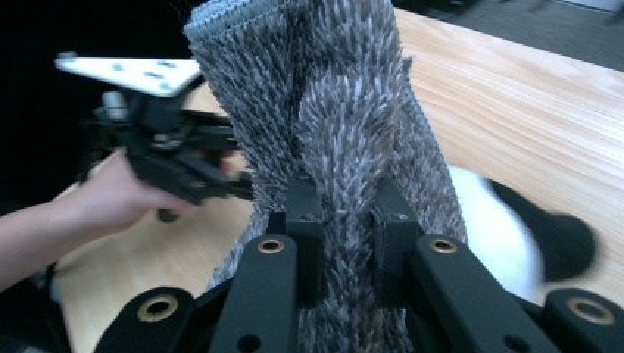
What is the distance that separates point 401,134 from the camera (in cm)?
10.8

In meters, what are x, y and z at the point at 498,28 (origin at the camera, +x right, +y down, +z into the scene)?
(0.778, -0.615, 1.321)

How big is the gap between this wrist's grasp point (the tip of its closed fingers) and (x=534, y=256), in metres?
0.232

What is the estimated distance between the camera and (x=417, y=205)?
10.9 centimetres

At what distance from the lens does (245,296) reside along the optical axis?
2.19 inches

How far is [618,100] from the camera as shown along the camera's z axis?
0.311 meters

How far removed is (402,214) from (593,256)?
0.869 feet

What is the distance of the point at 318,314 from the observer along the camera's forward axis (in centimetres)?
8.5

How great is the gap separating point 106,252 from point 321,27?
413 millimetres

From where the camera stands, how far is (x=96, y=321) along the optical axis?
33.8 centimetres

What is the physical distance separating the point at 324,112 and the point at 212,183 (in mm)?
177

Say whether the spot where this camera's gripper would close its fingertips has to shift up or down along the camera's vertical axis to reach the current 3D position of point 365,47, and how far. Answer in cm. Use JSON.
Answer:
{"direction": "up", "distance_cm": 4.1}

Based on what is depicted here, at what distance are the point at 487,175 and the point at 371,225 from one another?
270mm

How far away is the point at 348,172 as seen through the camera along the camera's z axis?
0.085 metres

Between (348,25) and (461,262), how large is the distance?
0.208 ft

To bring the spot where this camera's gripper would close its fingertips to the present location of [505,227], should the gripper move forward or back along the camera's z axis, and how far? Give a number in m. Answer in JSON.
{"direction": "forward", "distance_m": 0.164}

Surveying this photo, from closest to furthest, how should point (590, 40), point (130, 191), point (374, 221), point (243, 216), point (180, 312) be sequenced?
point (180, 312)
point (374, 221)
point (130, 191)
point (243, 216)
point (590, 40)

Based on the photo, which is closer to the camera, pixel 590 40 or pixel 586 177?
pixel 586 177

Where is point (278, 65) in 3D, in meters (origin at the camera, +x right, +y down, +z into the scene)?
(-0.009, -0.032, 0.092)

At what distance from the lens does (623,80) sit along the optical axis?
0.323m

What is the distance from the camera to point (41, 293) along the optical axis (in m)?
0.384

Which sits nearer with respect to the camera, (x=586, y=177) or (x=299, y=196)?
(x=299, y=196)

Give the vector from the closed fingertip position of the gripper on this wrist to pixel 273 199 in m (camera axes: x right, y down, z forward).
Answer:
(-0.022, 0.002, 0.000)

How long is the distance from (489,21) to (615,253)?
143.2cm

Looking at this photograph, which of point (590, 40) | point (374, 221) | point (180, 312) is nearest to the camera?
point (180, 312)

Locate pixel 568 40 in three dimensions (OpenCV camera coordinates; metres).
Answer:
(0.966, -0.510, 1.192)

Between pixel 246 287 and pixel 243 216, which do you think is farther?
pixel 243 216
